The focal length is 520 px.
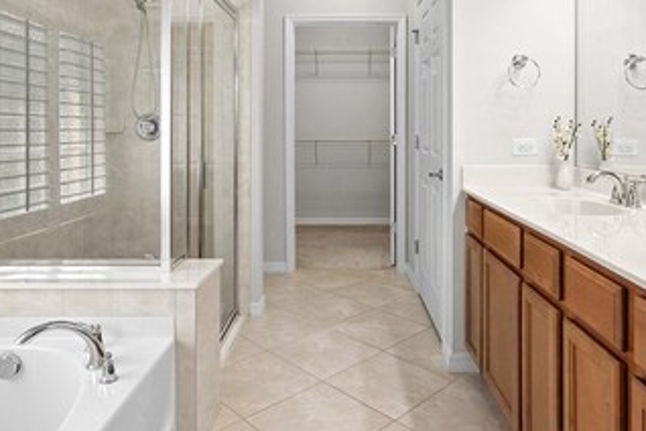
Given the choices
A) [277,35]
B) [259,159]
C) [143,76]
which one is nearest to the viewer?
[143,76]

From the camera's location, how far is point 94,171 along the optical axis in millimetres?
2208

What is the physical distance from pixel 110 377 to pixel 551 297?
1.31 meters

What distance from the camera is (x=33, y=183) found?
7.27ft

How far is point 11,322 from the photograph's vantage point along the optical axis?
1.92 metres

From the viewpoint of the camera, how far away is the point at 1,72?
6.89 feet

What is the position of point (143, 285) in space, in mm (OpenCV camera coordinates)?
(-634, 228, 1923)

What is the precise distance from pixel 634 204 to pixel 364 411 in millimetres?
1359

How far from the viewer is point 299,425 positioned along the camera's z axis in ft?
7.28

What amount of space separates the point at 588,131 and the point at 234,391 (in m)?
1.99

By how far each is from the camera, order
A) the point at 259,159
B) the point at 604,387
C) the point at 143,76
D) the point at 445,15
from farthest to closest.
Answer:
the point at 259,159
the point at 445,15
the point at 143,76
the point at 604,387

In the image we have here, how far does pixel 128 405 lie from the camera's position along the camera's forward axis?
158 centimetres

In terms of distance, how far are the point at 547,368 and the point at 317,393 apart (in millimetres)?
1122

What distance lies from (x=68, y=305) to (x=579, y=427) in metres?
1.65

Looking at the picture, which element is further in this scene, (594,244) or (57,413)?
(57,413)

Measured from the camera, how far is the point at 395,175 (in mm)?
4100

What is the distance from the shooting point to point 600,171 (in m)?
2.24

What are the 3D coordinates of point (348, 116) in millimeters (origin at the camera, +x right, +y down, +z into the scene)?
(306, -1190, 5979)

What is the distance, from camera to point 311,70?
589cm

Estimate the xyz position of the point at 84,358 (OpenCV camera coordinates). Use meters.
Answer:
(-0.75, 0.43, 1.74)

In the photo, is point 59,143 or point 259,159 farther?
point 259,159

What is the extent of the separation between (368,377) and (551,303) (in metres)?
1.21

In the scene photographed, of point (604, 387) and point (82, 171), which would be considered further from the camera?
point (82, 171)
